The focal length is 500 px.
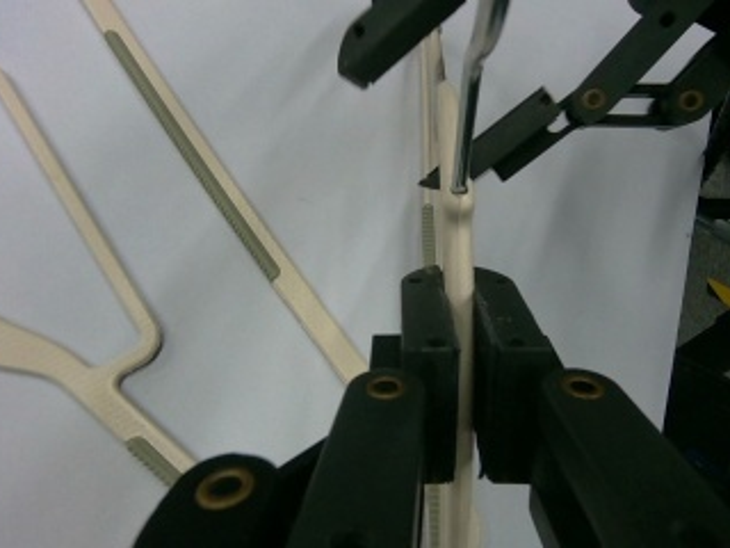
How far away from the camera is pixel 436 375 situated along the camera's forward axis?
7.5 centimetres

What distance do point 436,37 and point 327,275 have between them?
164 millimetres

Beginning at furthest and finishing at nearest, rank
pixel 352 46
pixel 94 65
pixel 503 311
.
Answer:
pixel 94 65 → pixel 352 46 → pixel 503 311

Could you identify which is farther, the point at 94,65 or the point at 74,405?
the point at 94,65

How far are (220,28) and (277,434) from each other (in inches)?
8.26

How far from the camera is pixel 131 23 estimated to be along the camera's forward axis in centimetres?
25.8

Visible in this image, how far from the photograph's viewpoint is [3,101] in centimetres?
22.7

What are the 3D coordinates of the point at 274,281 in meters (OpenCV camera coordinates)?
(-0.038, 0.003, 0.216)

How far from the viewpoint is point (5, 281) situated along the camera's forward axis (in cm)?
19.8

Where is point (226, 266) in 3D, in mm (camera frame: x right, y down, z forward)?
(-58, -3, 216)

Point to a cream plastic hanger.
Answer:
[455, 229]

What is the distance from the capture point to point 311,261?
8.84 inches

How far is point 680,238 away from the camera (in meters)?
0.275

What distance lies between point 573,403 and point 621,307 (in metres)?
0.213

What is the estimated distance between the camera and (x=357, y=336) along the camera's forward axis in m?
0.214

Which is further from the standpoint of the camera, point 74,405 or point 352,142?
point 352,142

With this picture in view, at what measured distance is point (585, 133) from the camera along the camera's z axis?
0.293m

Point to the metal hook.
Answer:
(475,92)

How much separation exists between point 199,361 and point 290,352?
0.114ft
